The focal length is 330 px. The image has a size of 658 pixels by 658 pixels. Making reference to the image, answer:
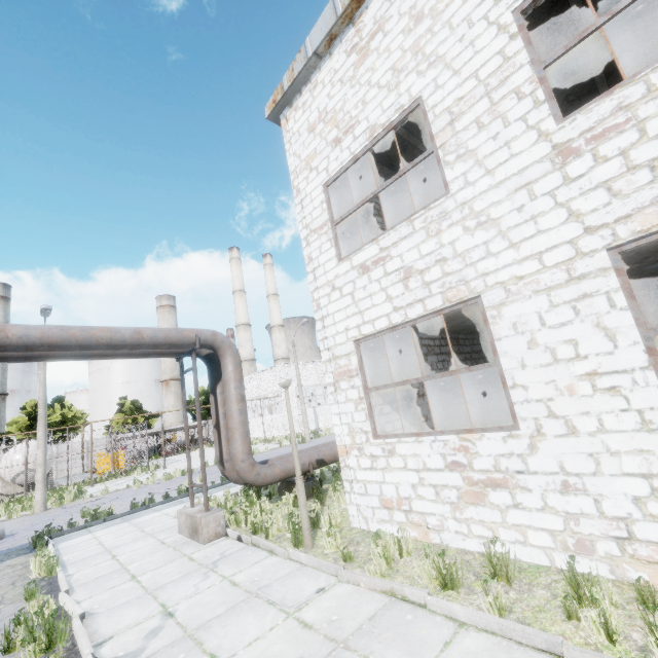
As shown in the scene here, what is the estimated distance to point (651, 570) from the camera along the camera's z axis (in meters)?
3.77

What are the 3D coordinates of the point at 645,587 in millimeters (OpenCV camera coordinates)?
(3380, 2765, 3518)

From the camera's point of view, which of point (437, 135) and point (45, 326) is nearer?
point (437, 135)

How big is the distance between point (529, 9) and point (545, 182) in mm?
2760

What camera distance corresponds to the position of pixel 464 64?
554 cm

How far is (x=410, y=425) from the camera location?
909cm

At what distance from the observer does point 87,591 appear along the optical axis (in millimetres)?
6352

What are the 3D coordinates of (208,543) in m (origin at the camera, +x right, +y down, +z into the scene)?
(-2.86, 5.08, 7.80)

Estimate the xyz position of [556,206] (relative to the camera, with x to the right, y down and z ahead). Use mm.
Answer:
(3131, -1689, 4523)

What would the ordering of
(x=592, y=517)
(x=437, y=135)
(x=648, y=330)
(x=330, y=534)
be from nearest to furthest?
(x=648, y=330)
(x=592, y=517)
(x=437, y=135)
(x=330, y=534)

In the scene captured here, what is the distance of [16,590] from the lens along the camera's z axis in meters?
7.04

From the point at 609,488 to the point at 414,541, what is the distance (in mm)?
3283

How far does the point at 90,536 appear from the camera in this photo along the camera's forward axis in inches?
407

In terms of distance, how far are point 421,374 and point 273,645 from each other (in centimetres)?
749

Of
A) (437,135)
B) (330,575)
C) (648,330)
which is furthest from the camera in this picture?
(437,135)

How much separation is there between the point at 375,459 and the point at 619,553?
3759mm

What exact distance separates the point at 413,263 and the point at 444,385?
604cm

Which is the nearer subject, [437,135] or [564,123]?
[564,123]

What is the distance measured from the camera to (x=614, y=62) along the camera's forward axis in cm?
1046

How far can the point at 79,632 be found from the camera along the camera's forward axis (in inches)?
185

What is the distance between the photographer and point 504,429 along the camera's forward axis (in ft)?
16.4

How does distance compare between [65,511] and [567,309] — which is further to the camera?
[65,511]

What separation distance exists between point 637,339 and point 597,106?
301 centimetres
